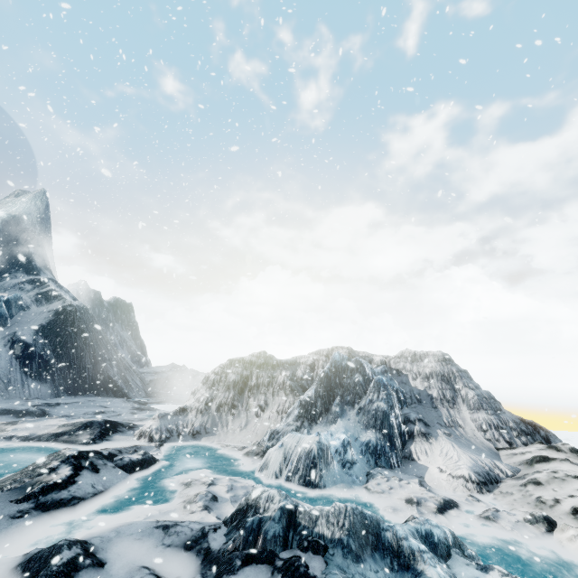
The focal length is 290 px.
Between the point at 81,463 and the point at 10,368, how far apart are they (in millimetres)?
24229

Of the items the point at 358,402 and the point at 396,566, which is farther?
the point at 358,402

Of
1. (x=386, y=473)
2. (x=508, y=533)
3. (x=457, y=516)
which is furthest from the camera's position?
(x=386, y=473)

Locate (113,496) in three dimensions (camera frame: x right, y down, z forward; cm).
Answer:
(-548, 646, 901)

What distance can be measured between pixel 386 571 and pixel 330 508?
1352 millimetres

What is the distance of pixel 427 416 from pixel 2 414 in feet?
85.2

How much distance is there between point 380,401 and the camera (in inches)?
609

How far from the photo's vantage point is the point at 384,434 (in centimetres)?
1371

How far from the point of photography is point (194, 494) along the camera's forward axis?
890 cm

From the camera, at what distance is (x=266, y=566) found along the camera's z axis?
5.39 meters

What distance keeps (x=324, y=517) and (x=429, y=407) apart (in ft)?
41.3

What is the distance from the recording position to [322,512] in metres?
6.21

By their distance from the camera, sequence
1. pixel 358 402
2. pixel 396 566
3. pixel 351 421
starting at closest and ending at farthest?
1. pixel 396 566
2. pixel 351 421
3. pixel 358 402

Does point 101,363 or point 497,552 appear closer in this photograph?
point 497,552

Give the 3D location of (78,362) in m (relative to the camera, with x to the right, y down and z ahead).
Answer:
(-22.70, 7.92, 31.11)

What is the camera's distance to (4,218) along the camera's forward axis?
155ft

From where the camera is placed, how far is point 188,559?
608 cm

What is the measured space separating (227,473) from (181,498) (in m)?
3.05

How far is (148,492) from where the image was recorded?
31.9 feet

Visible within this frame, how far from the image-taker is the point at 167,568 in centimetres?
584

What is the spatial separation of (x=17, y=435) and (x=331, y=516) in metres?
16.9

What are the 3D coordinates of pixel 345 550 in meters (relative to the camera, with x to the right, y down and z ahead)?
(1.08, 5.01, 5.54)

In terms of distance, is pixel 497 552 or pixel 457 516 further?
pixel 457 516
